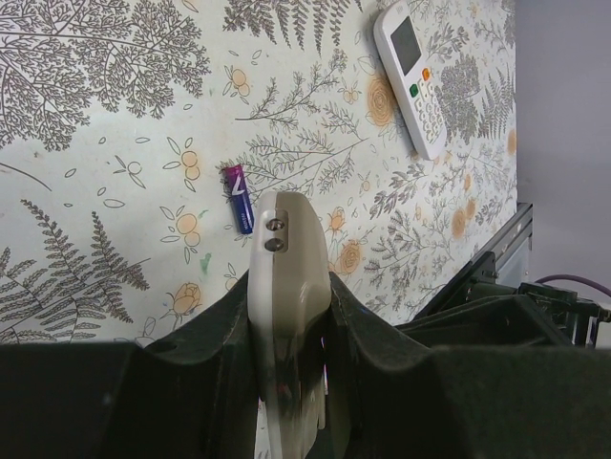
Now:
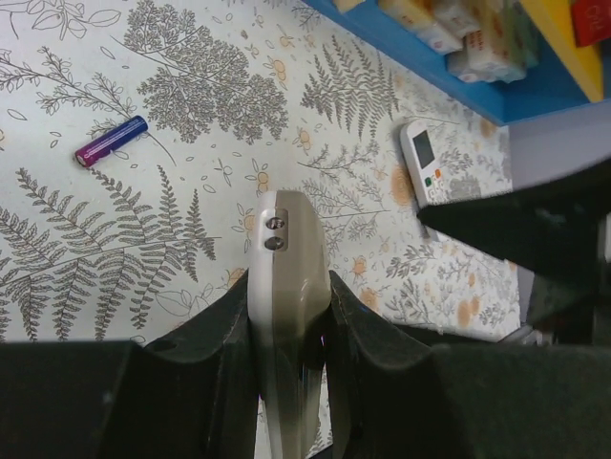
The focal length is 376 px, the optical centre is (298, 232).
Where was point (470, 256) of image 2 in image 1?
[465, 157]
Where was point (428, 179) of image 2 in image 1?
[413, 87]
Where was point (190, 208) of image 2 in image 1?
[94, 240]
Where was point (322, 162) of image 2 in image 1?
[270, 106]
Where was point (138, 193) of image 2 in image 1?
[6, 250]
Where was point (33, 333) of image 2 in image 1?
out of view
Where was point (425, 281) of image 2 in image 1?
[415, 205]
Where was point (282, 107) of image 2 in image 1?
[195, 43]
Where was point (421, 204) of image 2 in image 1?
[407, 118]
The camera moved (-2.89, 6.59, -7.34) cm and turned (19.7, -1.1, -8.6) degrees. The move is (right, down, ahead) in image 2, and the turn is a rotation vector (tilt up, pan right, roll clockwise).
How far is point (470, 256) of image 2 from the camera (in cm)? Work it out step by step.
Same point in image 1: (465, 157)
Lens distortion: small
Without the rotation = (465, 157) rotated by (-19.7, 1.1, 8.6) degrees = (474, 314)
Shift in y = 314 - 256 = 58 px
Pixels from centre = 314 - 232 = 82 px
Depth = (focal length * move down - pixels from centre * move ahead) / shift = (376 * 6.59 - 82 * (-7.34)) / 58 = (2477.84 - (-601.88)) / 58 = 3079.72 / 58 = 53.1 cm
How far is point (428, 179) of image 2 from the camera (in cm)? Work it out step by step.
Same point in image 1: (413, 87)
Lens distortion: small
Without the rotation = (413, 87) rotated by (-19.7, 1.1, 8.6) degrees = (424, 240)
Shift in y = 240 - 179 = 61 px
Pixels from centre = 240 - 232 = 8 px
Depth = (focal length * move down - pixels from centre * move ahead) / shift = (376 * 6.59 - 8 * (-7.34)) / 61 = (2477.84 - (-58.72)) / 61 = 2536.56 / 61 = 41.6 cm
